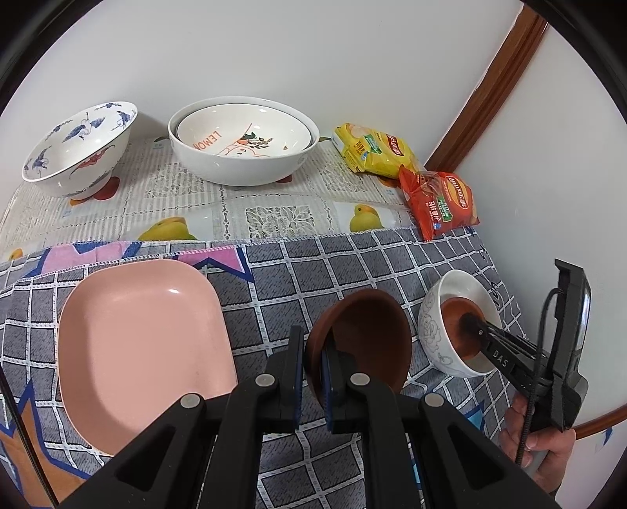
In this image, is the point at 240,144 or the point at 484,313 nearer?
the point at 484,313

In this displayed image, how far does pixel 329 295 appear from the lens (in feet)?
0.783

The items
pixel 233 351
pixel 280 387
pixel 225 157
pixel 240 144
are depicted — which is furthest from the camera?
pixel 240 144

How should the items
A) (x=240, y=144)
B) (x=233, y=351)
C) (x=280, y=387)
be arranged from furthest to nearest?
1. (x=240, y=144)
2. (x=233, y=351)
3. (x=280, y=387)

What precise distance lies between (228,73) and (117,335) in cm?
37.3

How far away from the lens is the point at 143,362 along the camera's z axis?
0.143 meters

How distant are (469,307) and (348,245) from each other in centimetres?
16.3

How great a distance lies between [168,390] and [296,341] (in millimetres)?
121

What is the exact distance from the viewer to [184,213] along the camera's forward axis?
23.5 cm

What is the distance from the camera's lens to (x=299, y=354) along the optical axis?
0.301 feet

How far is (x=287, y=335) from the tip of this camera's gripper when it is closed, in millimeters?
79

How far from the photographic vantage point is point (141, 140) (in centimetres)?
27.8

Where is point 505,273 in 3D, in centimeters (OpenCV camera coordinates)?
(49.7, 0.2, 46.1)

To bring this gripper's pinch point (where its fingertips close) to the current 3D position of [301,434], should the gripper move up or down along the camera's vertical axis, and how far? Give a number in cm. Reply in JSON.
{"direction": "down", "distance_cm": 8.7}

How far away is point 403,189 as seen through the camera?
1.114 ft

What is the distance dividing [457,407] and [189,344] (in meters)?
0.286

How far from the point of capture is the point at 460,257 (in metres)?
0.353

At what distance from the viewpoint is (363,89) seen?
0.349m

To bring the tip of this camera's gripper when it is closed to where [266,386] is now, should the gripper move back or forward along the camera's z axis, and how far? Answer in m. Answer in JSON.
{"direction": "back", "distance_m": 0.059}

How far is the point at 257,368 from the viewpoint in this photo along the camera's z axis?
18.3 cm

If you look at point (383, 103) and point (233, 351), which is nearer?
point (233, 351)

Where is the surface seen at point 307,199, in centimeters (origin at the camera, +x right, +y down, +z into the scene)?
(-0.3, -9.1, 29.2)

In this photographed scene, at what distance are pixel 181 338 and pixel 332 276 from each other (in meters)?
0.158

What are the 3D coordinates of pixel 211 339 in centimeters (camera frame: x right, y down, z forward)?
(-7.2, 4.9, 16.1)

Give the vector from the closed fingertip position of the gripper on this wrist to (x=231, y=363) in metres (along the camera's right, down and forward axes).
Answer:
(-0.050, 0.024, 0.011)

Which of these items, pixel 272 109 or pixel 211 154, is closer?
pixel 211 154

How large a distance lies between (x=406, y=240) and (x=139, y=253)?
323 millimetres
